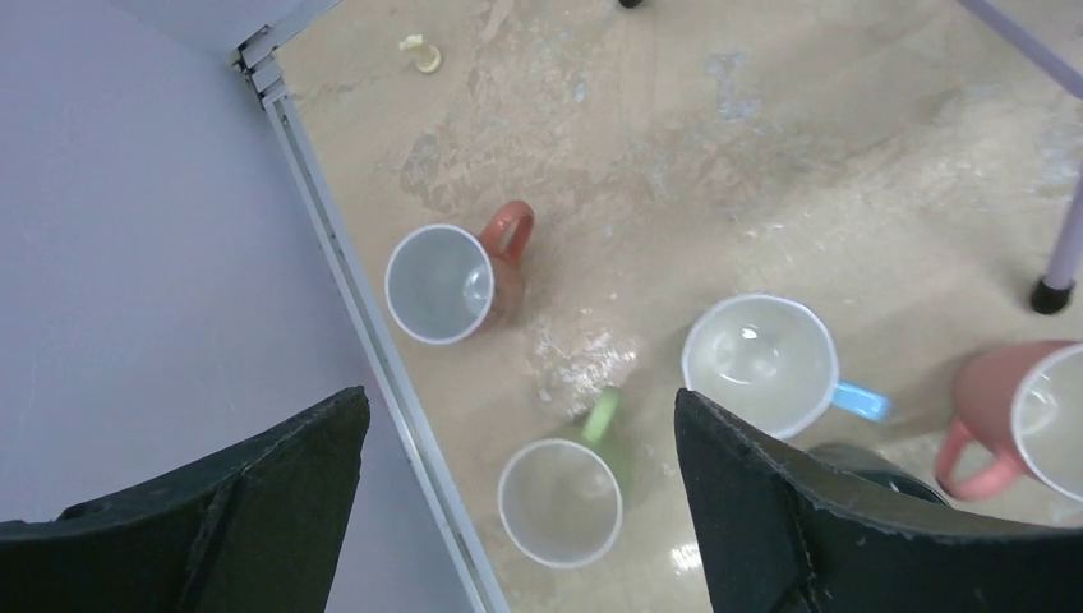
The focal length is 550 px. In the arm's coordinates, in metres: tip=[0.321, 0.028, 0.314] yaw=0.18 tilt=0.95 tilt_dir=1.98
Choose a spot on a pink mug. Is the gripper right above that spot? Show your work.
Pink mug: pixel (1021, 382)
Going straight down, the gripper lands at: (650, 369)
Gap right in the picture ~ 0.201 m
Gap up in the picture ~ -0.001 m
Picture right, in the arm's axes = (cos(yaw), sin(yaw)) = (cos(0.18), sin(0.18)) = (0.984, 0.179)
Picture up, in the arm's axes = (-sin(yaw), cos(yaw)) = (-0.179, 0.984)
Move = gap right * picture right + gap up * picture up = 0.201 * (0.984, 0.179) + (-0.001) * (-0.179, 0.984) = (0.198, 0.035) m
Goal = tip + move = (0.321, 0.028) + (0.198, 0.035) = (0.519, 0.063) m
Length of the move = sqrt(0.198**2 + 0.035**2) = 0.201 m
Lined up (within 0.02 m)? 0.201 >= 0.02, so no
